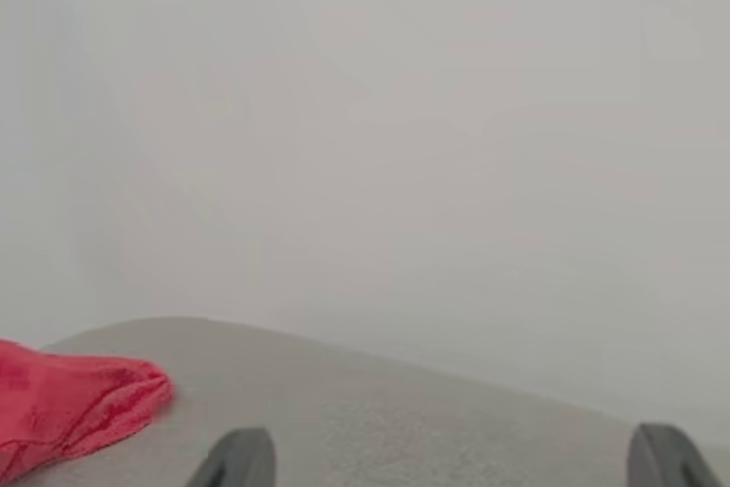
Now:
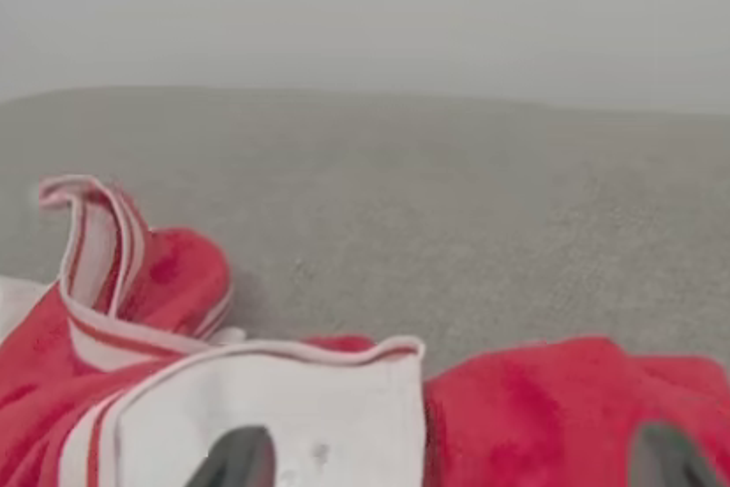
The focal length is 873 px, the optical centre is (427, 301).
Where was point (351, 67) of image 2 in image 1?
[511, 330]
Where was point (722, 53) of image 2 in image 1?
out of view
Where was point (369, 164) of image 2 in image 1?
out of view
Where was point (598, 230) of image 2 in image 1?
out of view
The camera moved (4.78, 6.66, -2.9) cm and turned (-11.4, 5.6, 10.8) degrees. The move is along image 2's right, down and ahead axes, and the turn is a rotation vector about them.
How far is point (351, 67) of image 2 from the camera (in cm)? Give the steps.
Match in image 1: (511, 330)
Lens distortion: small
Corrected for the turn = (511, 330) rotated by (11.4, -5.6, -10.8) degrees = (414, 148)
Parallax in y = 148 - 67 = 81 px
Pixels from centre = 148 - 301 = -153 px
Depth = (focal length × move down - pixels from centre × move ahead) / parallax = (873 × 6.66 - (-153) × (-2.9)) / 81 = (5814.18 - 443.7) / 81 = 5370.48 / 81 = 66.3 cm
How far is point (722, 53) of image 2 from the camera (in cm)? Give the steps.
Match in image 1: out of view, so can't triangulate
Depth by eye ≈ 54.9 cm
